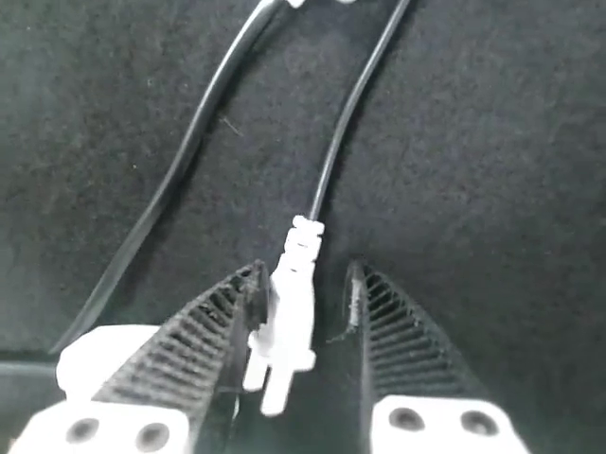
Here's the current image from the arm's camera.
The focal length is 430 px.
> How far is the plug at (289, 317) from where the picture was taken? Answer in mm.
roughly 116 mm
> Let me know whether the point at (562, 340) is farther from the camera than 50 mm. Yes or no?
yes
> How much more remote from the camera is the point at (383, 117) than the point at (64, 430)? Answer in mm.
roughly 37 mm
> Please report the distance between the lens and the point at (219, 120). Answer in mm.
roughly 118 mm
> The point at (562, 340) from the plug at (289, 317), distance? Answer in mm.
roughly 71 mm
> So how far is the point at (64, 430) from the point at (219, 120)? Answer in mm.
roughly 79 mm
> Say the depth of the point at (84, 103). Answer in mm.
roughly 125 mm
